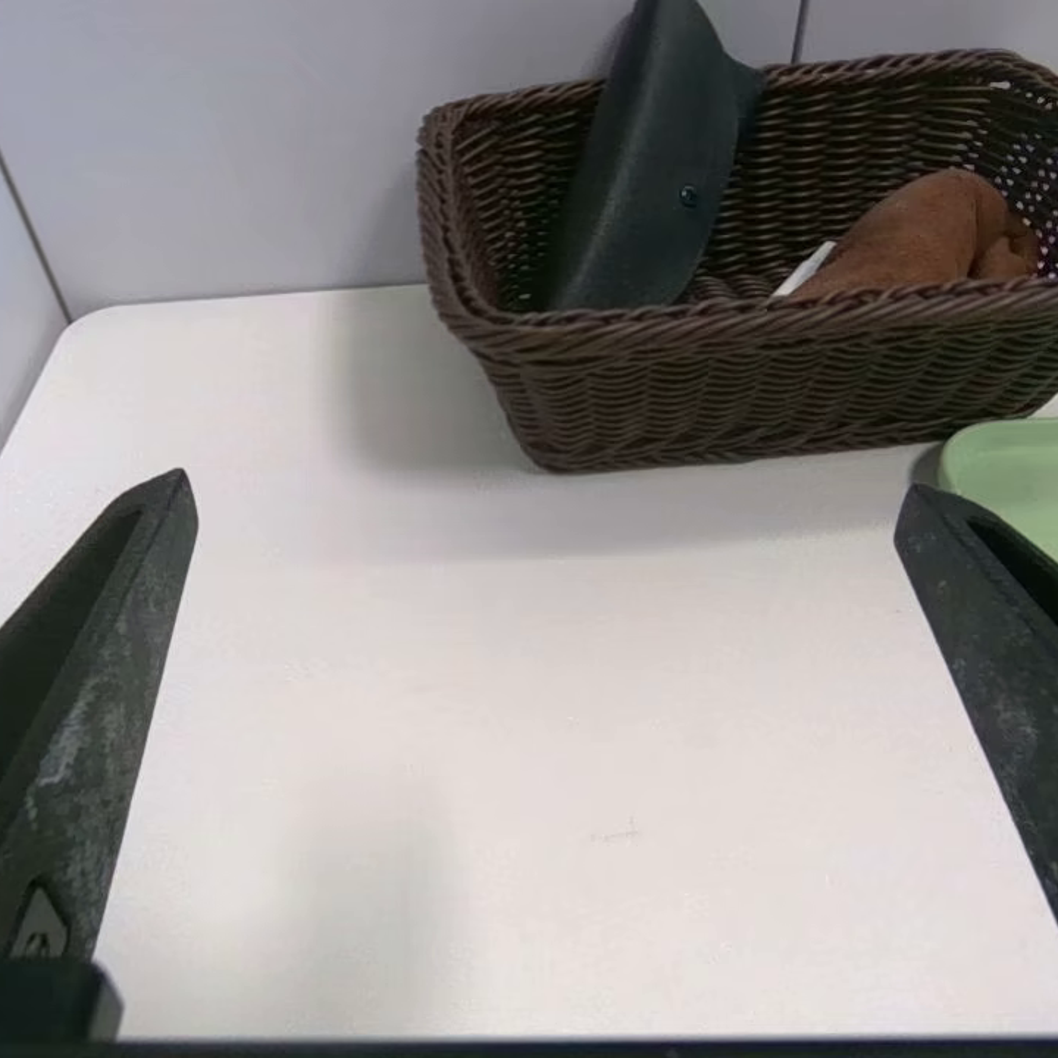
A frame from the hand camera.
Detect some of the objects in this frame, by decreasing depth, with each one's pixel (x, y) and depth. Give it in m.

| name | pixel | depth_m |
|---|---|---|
| brown cloth | [948, 225] | 0.403 |
| black plastic object | [641, 206] | 0.399 |

